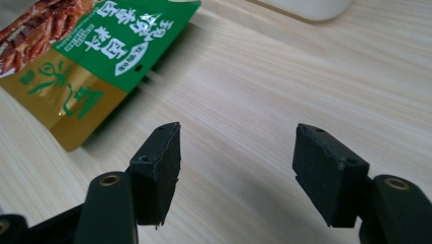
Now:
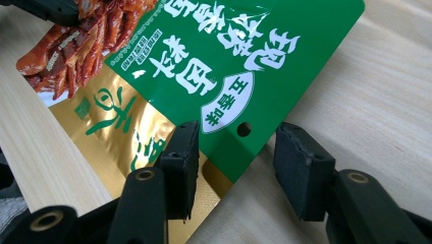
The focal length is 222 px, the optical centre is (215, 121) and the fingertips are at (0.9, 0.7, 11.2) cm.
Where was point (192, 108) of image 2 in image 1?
[110, 65]
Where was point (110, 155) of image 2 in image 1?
[48, 103]
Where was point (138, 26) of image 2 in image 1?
[77, 24]
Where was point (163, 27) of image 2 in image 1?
[95, 23]
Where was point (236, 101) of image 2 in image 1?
[137, 56]
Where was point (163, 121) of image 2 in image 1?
[90, 75]
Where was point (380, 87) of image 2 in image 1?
[220, 46]
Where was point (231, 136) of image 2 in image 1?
[131, 73]
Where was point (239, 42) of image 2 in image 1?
[143, 29]
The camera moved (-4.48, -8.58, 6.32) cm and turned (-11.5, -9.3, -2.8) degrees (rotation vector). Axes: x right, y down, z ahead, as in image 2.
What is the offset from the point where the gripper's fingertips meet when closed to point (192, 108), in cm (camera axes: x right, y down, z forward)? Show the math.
Same point in image 1: (110, 65)
Lens distortion: small
Corrected for the turn = (110, 65) rotated by (11.5, 9.3, 2.8) degrees = (149, 15)
Disparity in y = 15 - 108 = -93 px
Pixels from centre = 15 - 121 = -106 px
Depth = (focal length * move down - pixels from centre * move ahead) / disparity = (222 * (-8.58) - (-106) * 6.32) / (-93) = (-1904.76 - (-669.92)) / (-93) = -1234.84 / (-93) = 13.3 cm
Right of the camera = (x - centre x) * depth / focal length = (192 - 215) * 13.3 / 222 = -1.4 cm
Down from the camera = (y - centre y) * depth / focal length = (108 - 121) * 13.3 / 222 = -0.8 cm
Offset = (right, down, depth) - fingertips = (-1.4, -0.8, 13.3) - (0.9, 0.7, 11.2) = (-2.3, -1.5, 2.1) cm
Would closing now pinch that exact spot? no
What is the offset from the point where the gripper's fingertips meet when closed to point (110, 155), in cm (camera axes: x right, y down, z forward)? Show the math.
Same point in image 1: (48, 103)
Lens distortion: small
Corrected for the turn = (48, 103) rotated by (11.5, 9.3, 2.8) degrees = (96, 54)
Disparity in y = 54 - 155 = -101 px
Pixels from centre = 54 - 121 = -67 px
Depth = (focal length * move down - pixels from centre * move ahead) / disparity = (222 * (-8.58) - (-67) * 6.32) / (-101) = (-1904.76 - (-423.44)) / (-101) = -1481.32 / (-101) = 14.7 cm
Right of the camera = (x - centre x) * depth / focal length = (110 - 215) * 14.7 / 222 = -7.0 cm
Down from the camera = (y - centre y) * depth / focal length = (155 - 121) * 14.7 / 222 = 2.3 cm
Offset = (right, down, depth) - fingertips = (-7.0, 2.3, 14.7) - (0.9, 0.7, 11.2) = (-7.9, 1.6, 3.5) cm
Would closing now pinch that exact spot? no
